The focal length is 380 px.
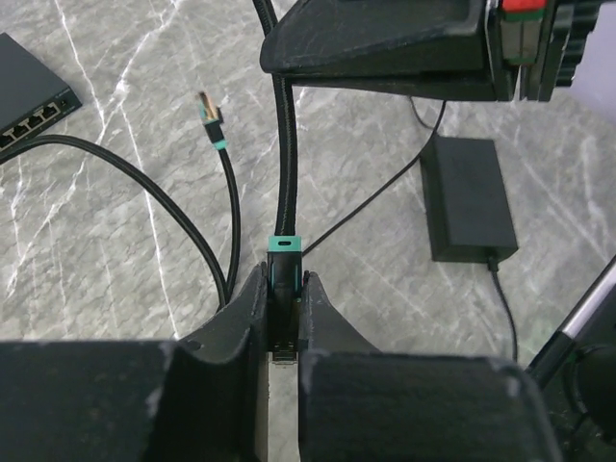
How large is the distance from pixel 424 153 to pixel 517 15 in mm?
266

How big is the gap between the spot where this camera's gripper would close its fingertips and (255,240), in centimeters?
16.9

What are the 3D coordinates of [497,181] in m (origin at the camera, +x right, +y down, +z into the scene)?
(0.158, -0.043, 0.310)

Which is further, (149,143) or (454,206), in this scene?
(149,143)

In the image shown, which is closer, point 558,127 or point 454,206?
point 454,206

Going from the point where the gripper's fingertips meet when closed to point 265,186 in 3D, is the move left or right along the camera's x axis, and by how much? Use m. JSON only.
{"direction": "left", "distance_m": 0.031}

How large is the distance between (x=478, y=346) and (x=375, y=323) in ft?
0.27

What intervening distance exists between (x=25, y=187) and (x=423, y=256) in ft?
1.13

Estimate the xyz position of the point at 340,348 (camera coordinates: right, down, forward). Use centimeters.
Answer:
(0.7, 2.3, 7.4)

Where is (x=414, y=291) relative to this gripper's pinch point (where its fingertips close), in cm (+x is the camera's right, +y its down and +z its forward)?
(9.3, 2.9, 15.6)

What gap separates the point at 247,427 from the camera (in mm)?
62

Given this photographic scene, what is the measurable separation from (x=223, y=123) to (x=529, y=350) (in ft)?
1.08

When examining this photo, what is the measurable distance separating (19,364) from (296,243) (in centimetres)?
10.0

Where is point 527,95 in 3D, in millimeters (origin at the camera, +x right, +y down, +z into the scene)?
(75, -47, 127)

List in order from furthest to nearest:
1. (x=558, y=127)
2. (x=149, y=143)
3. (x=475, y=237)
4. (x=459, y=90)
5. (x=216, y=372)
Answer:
1. (x=558, y=127)
2. (x=149, y=143)
3. (x=475, y=237)
4. (x=459, y=90)
5. (x=216, y=372)

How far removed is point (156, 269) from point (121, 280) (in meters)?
0.03

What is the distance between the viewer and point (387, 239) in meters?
0.32

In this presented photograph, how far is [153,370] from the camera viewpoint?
32 mm

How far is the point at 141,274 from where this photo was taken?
295 mm

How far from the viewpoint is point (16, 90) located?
329mm

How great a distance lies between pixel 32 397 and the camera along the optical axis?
0.101 ft

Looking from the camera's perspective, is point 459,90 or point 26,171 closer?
point 459,90

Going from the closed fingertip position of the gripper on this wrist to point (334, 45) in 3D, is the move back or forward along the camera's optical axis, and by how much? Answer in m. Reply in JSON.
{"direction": "back", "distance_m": 0.030}

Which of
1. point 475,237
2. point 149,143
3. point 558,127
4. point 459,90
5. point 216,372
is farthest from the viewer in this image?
point 558,127

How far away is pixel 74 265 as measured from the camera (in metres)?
0.29

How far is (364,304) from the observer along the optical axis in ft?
0.98

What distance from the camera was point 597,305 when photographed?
0.31 metres
